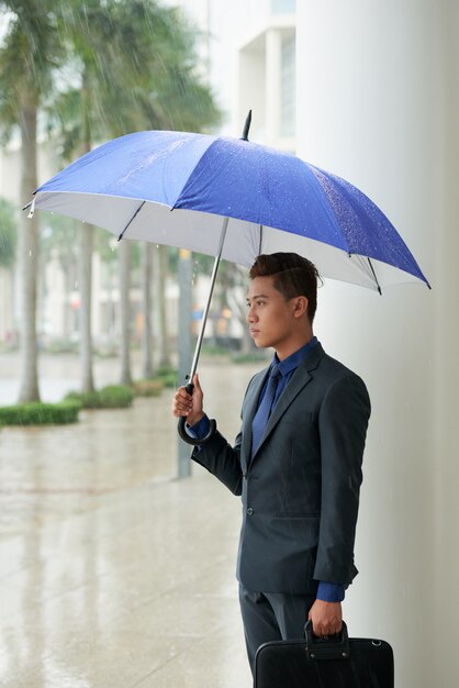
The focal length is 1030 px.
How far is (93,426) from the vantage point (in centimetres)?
2141

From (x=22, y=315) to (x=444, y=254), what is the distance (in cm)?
2010

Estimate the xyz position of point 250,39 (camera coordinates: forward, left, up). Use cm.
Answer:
(5047, -105, 1491)

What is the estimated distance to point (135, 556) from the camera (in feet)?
25.0

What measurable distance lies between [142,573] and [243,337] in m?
53.7

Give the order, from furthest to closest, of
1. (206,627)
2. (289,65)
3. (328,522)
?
(289,65)
(206,627)
(328,522)

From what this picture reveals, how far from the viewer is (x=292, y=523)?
9.36ft

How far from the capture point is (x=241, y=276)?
182ft

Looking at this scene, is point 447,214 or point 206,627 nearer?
point 447,214

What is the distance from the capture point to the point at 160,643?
545cm

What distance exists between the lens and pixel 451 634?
3186mm

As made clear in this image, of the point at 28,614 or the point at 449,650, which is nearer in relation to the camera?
the point at 449,650

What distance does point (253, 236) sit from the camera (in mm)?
3621

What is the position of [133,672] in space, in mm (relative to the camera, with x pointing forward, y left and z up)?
(4992, 465, -1587)

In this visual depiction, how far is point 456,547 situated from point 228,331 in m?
69.7

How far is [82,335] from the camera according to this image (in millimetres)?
26797

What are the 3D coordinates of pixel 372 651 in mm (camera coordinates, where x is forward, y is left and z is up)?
(2688, -373, -800)

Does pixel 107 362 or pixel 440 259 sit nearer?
pixel 440 259

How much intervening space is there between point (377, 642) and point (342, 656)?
0.33 ft

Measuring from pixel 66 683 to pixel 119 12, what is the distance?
65.6ft

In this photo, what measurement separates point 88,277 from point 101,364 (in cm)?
3043

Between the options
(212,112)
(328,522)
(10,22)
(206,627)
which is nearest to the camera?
(328,522)

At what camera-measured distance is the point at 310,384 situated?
113 inches
